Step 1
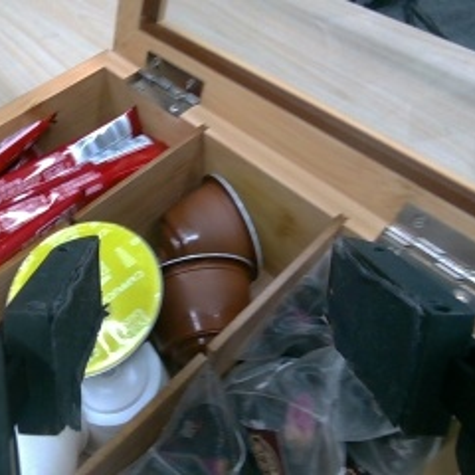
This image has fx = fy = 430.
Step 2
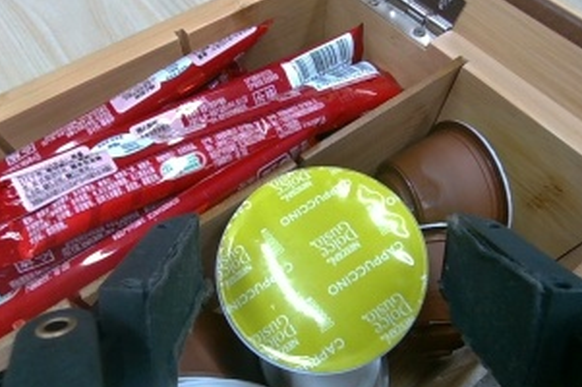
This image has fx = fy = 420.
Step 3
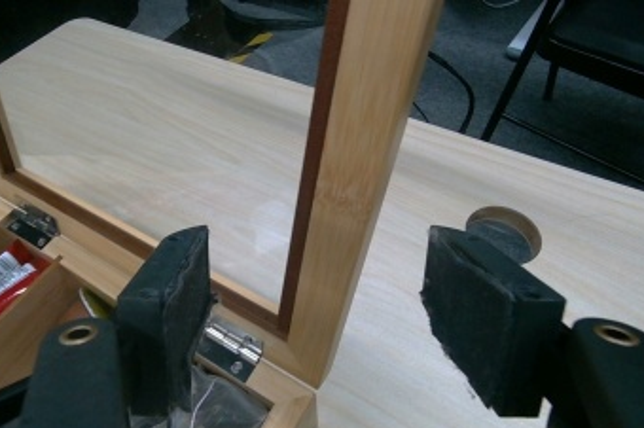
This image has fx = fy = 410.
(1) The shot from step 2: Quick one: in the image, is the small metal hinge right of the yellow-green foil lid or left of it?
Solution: right
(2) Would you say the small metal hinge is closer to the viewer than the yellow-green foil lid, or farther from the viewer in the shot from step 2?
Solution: farther
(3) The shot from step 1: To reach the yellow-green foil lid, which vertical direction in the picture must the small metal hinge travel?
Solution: down
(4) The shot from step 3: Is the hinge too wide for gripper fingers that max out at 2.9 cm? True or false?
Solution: False
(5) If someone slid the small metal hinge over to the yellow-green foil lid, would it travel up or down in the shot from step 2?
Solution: down
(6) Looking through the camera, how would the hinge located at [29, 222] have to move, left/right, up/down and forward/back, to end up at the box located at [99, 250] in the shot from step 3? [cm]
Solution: right by 5.1, down by 1.5, back by 2.4
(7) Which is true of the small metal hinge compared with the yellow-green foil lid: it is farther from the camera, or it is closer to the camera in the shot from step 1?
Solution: farther
